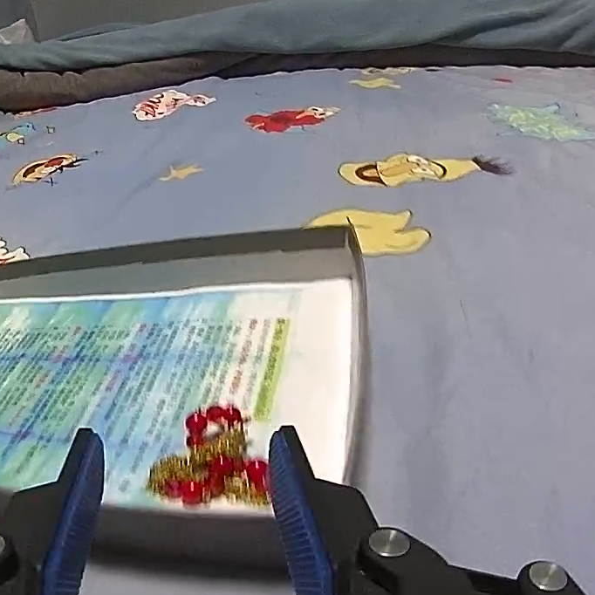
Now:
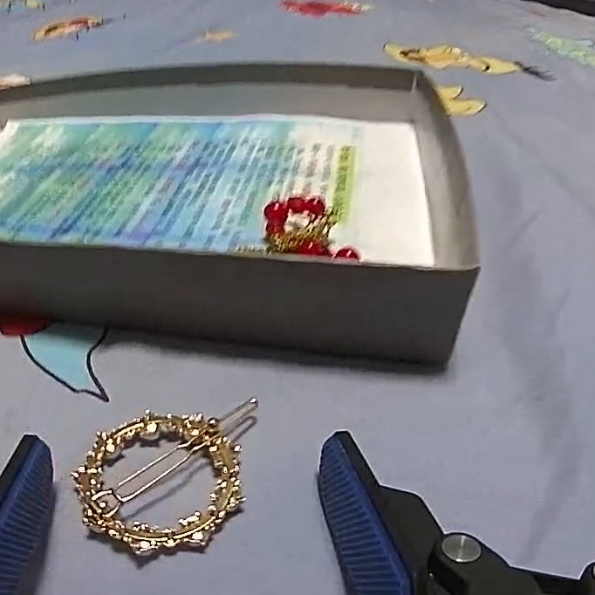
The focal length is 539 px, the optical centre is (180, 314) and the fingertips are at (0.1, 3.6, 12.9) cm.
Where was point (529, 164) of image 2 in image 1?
[467, 306]
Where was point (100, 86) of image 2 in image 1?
[59, 267]
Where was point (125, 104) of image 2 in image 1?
[82, 283]
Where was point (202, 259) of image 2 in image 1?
[112, 511]
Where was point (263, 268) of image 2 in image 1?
[160, 517]
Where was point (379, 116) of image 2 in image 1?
[318, 275]
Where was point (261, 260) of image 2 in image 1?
[156, 513]
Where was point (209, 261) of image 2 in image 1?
[118, 512]
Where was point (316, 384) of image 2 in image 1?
out of view
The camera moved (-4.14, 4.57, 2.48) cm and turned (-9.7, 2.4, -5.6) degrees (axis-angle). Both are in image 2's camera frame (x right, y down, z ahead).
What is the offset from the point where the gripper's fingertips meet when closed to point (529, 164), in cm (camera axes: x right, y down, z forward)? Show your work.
Match in image 1: (467, 306)
Lens distortion: too large to triangulate
Depth ≈ 23.0 cm
Right of the camera ≈ 18.2 cm
Down from the camera ≈ -7.9 cm
Offset = (right, down, depth) - fingertips = (18.2, -7.9, 23.0) - (0.1, 3.6, 12.9) = (18.1, -11.5, 10.1) cm
If I closed now, would that point be between the fingertips? no
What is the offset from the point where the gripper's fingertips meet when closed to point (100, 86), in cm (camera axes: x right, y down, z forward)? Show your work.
Match in image 1: (59, 267)
Lens distortion: too large to triangulate
Depth ≈ 31.9 cm
Right of the camera ≈ -5.1 cm
Down from the camera ≈ -14.6 cm
Offset = (right, down, depth) - fingertips = (-5.1, -14.6, 31.9) - (0.1, 3.6, 12.9) = (-5.2, -18.2, 19.0) cm
If I closed now, would that point be between the fingertips? no
